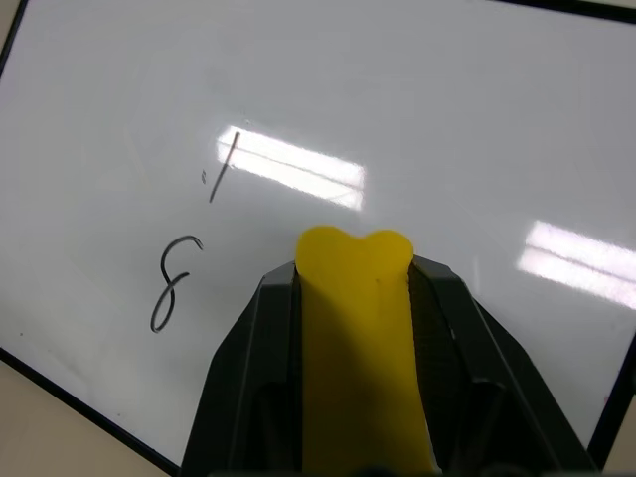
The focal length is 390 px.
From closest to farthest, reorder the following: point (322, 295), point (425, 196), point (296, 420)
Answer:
point (296, 420), point (322, 295), point (425, 196)

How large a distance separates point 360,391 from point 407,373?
0.037 ft

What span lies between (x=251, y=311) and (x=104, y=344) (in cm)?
13.7

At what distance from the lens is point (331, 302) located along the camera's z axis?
91mm

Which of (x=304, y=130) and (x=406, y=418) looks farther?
(x=304, y=130)

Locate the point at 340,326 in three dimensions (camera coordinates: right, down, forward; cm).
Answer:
(0.6, 2.0, 8.9)

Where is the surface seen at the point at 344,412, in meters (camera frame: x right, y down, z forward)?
(0.007, 0.037, 0.082)

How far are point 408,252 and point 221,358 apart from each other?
51 millimetres

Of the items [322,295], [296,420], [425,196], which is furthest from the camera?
[425,196]

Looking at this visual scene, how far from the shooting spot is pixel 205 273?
0.533 feet

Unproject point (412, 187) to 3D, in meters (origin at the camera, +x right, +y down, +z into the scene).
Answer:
(0.035, -0.018, 0.136)

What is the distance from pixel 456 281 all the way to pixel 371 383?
1.10 inches

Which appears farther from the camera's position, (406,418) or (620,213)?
(620,213)

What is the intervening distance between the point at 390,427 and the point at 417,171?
0.09 meters

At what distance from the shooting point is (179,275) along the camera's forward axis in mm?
166

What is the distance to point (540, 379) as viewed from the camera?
0.210ft

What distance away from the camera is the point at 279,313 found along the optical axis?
0.236ft

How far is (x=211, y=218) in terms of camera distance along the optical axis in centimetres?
16.3

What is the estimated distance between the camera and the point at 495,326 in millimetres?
70

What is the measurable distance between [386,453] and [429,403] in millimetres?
15

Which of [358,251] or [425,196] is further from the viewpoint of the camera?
[425,196]

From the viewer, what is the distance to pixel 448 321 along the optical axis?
0.07 metres

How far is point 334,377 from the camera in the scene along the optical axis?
8.5 centimetres
